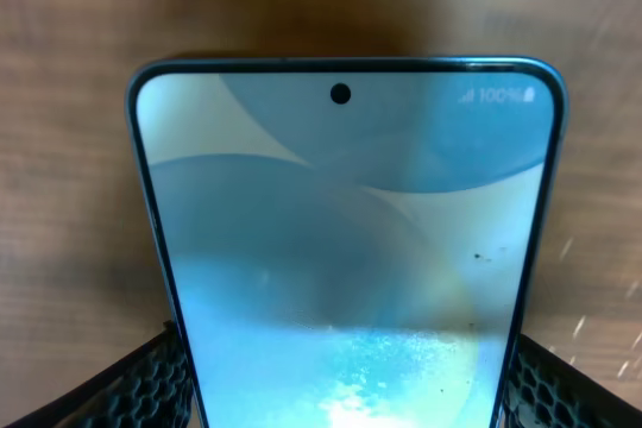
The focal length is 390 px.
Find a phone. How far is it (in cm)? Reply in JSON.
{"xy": [347, 174], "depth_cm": 6.8}
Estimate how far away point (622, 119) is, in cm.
7.4
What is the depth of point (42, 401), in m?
0.115
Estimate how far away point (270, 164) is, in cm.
6.8
